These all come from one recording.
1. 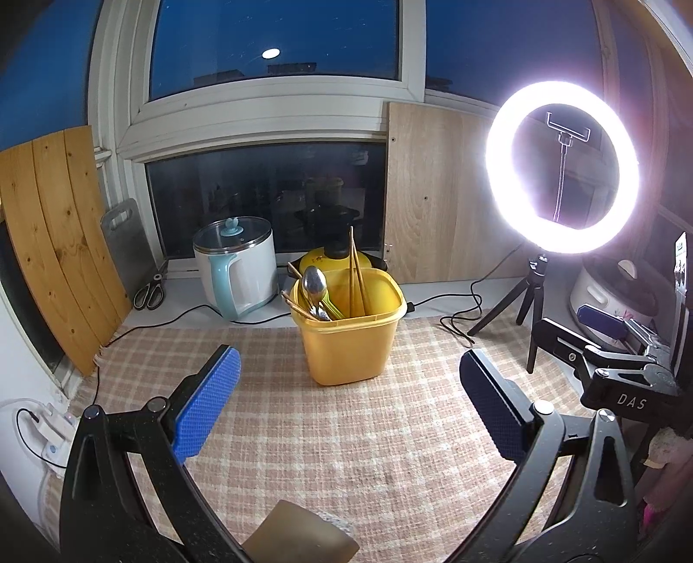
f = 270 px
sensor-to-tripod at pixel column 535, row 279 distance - 36.5 cm
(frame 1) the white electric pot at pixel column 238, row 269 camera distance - 45.7 cm
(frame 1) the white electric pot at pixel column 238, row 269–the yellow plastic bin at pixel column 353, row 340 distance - 26.0 cm
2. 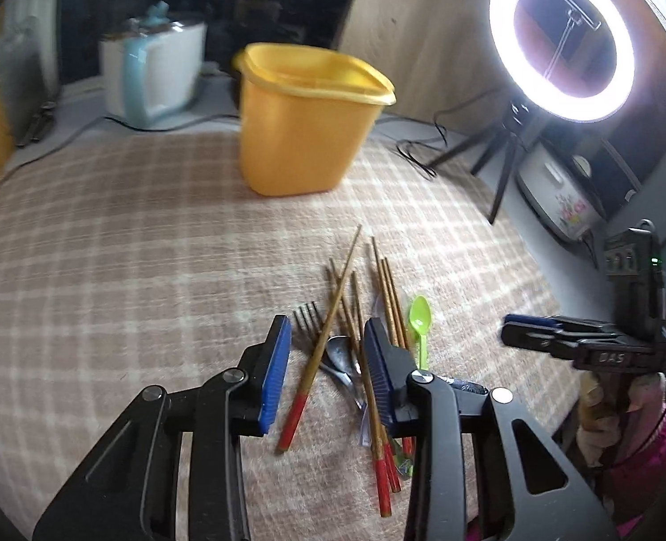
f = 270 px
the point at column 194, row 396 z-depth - 7.1 cm
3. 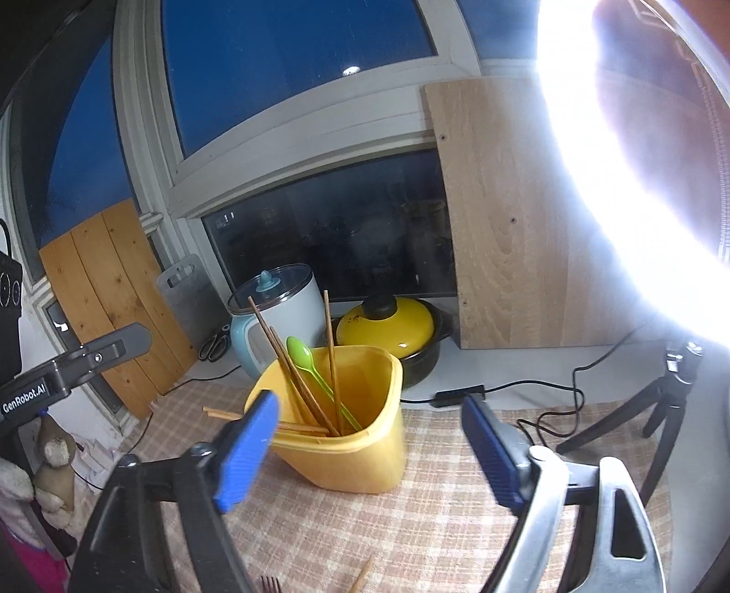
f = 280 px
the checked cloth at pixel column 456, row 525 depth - 22.0 cm
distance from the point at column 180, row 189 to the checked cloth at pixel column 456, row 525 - 79.8 cm
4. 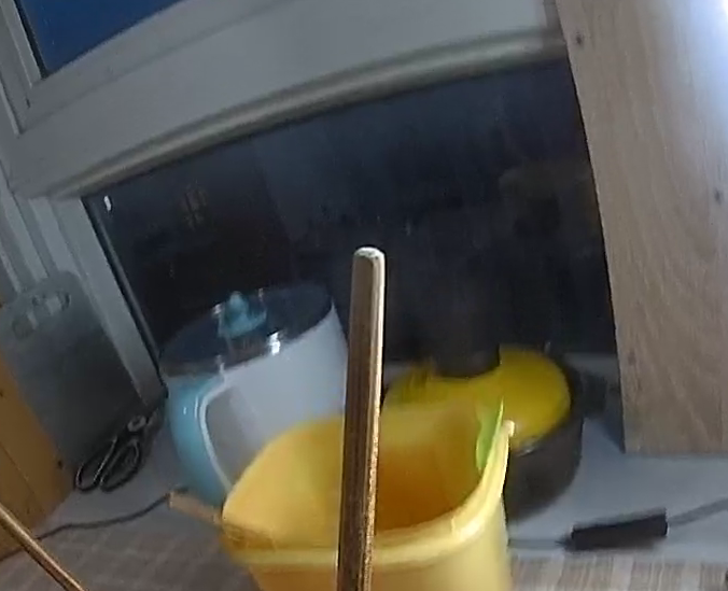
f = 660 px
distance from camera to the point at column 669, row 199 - 44.6 cm
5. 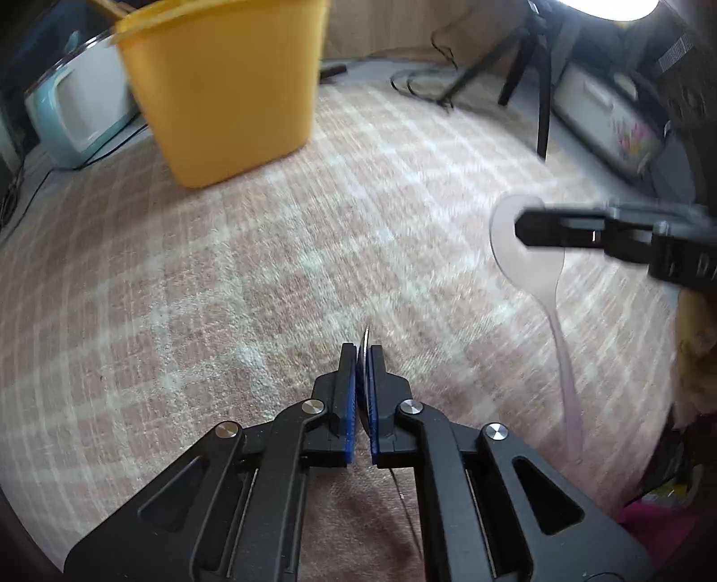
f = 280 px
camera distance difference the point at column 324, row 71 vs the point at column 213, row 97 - 14.9 cm
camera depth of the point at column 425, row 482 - 5.0 cm
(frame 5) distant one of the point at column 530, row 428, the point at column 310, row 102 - the point at column 310, row 102
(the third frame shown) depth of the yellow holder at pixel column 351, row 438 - 19.5 cm
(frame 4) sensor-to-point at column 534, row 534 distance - 44.8 cm
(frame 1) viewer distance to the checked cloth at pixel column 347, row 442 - 30.1 cm
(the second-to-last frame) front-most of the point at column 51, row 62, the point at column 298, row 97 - the point at column 298, row 97
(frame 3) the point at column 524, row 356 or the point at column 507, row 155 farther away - the point at column 524, row 356
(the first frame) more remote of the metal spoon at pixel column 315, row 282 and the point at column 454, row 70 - the point at column 454, row 70
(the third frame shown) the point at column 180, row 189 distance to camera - 50.8 cm
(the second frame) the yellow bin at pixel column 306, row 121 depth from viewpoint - 20.6 cm
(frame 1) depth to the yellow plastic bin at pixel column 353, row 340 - 32.3 cm
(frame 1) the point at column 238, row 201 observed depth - 61.0 cm
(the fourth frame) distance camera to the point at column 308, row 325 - 55.7 cm
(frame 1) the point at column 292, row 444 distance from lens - 29.3 cm
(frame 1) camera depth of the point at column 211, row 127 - 44.9 cm
